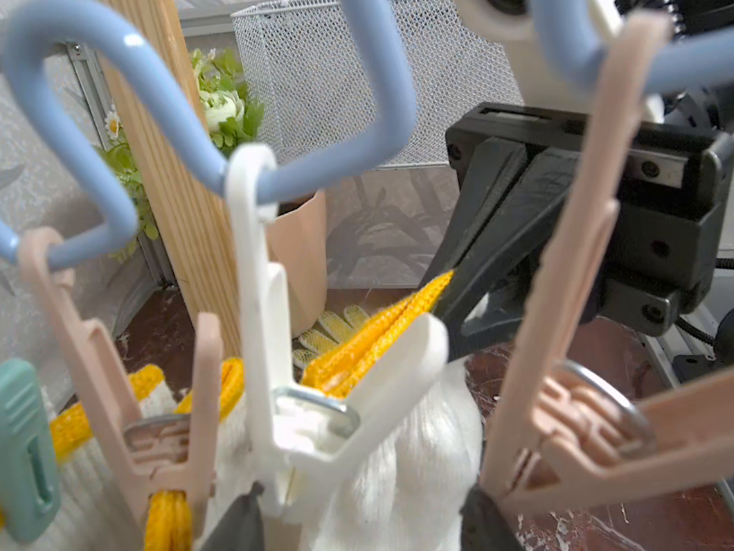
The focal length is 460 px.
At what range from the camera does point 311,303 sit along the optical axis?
2.072 ft

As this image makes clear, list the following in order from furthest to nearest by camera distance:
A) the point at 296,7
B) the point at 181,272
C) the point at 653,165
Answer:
the point at 296,7 > the point at 181,272 > the point at 653,165

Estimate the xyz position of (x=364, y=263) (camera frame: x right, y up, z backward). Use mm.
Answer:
(-5, 21, -783)

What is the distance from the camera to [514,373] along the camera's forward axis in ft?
0.264

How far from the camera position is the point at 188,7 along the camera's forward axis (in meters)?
0.604

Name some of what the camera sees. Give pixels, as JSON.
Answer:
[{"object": "empty pink clip", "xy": [633, 434]}, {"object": "white clip", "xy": [310, 450]}]

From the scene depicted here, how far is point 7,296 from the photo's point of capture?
0.547 metres

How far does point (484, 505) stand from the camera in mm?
89

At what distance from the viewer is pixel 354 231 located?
2.479 ft

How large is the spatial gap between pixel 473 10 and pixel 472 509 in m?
0.129

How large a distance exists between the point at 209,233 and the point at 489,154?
19.5 centimetres

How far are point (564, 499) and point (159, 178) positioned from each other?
27.5 cm

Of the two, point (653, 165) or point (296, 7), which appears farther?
point (296, 7)

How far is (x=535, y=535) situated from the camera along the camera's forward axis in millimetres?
411

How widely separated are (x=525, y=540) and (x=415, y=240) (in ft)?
1.432

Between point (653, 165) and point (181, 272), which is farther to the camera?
point (181, 272)

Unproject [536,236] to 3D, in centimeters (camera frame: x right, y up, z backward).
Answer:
(5.6, 1.2, -15.5)

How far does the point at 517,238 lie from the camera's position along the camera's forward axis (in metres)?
0.153
